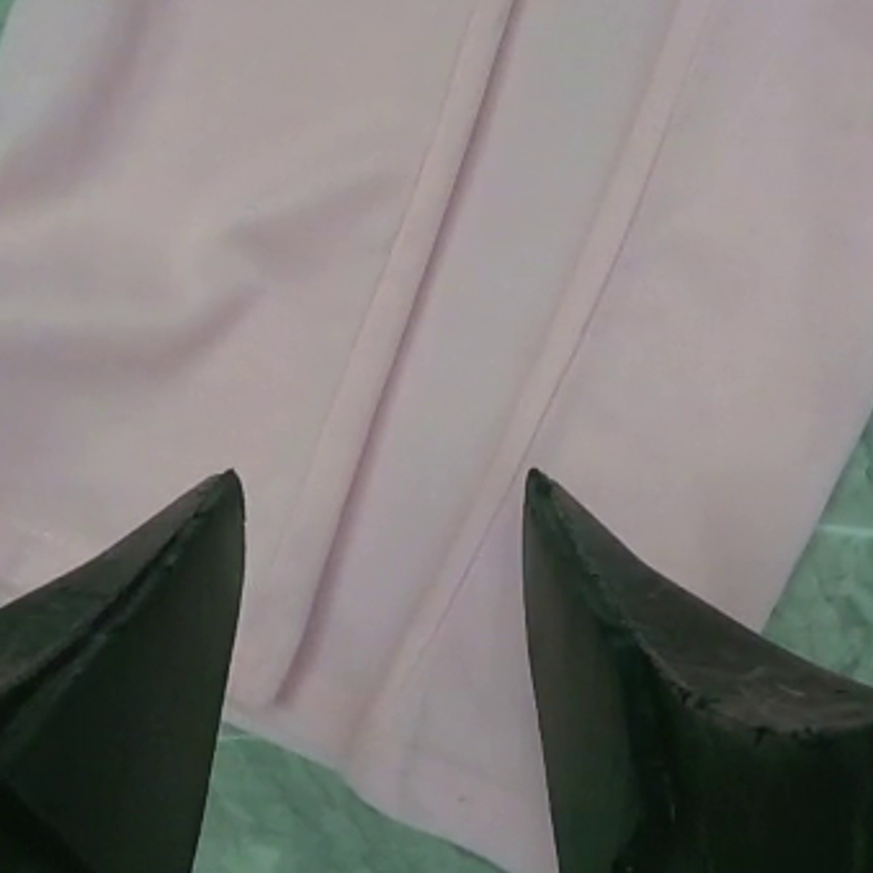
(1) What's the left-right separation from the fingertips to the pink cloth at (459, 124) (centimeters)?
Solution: right 1.6
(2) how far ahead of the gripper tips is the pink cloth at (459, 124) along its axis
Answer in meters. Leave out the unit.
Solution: 0.135
